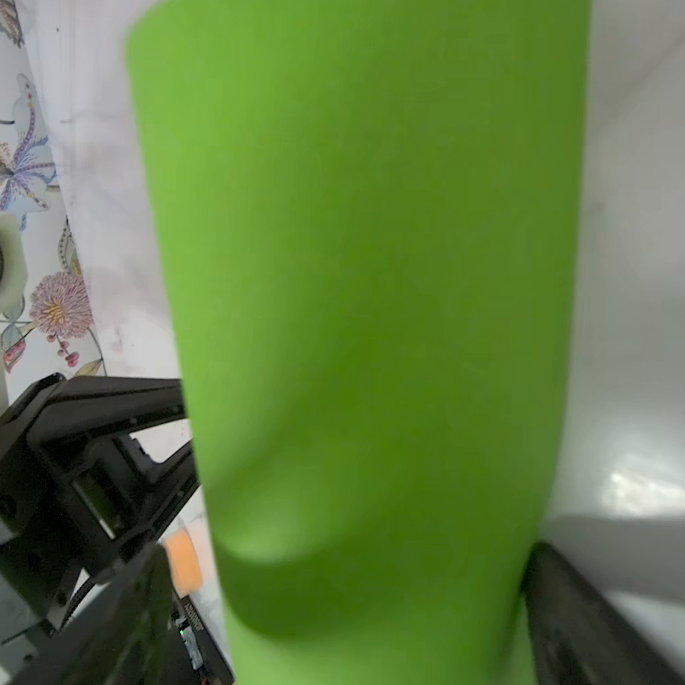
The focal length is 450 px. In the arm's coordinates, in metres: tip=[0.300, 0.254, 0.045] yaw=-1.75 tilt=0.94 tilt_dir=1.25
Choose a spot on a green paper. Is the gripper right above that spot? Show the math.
Green paper: at (357, 91)
Spot straight below the gripper: (448, 496)
Gap right in the image ≈ 0.005 m, after correcting for the viewing angle (in raw pixels, the point is left of the landing spot)
Gap up in the image ≈ 0.085 m
Image right, in the arm's axes = (cos(yaw), sin(yaw)) = (cos(-1.75), sin(-1.75)) = (-0.178, -0.984)
Image up, in the arm's axes = (-sin(yaw), cos(yaw)) = (0.984, -0.178)
Move = gap right · image right + gap up · image up = 0.005 · (-0.178, -0.984) + 0.085 · (0.984, -0.178) = (0.083, -0.020) m
New position = tip + move = (0.300, 0.254) + (0.083, -0.020) = (0.383, 0.234) m
Length of the move = √(0.083² + (-0.020)²) = 0.085 m
Lined up (within 0.02 m)? 0.085 ≥ 0.02, so no
